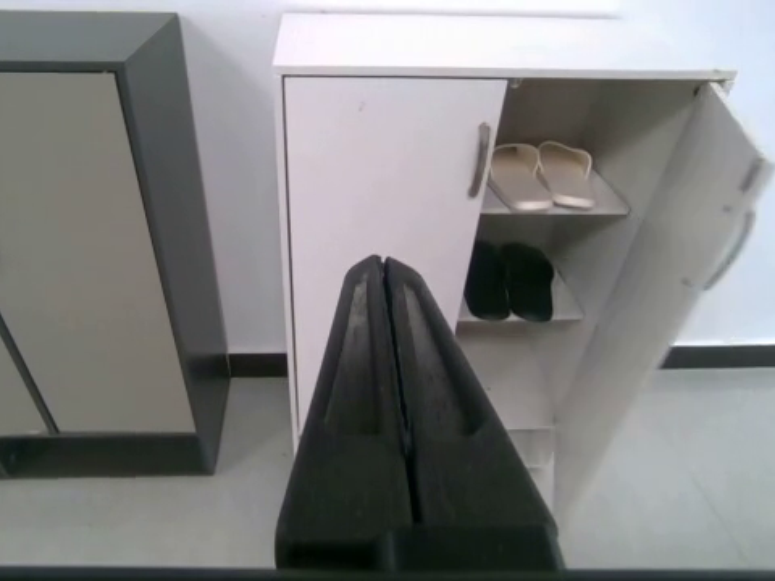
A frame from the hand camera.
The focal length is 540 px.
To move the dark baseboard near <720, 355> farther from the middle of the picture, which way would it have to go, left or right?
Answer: Right.
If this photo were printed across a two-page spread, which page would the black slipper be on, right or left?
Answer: Right.
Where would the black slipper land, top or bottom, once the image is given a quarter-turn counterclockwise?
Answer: Top.
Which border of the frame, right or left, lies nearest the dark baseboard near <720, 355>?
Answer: Right.
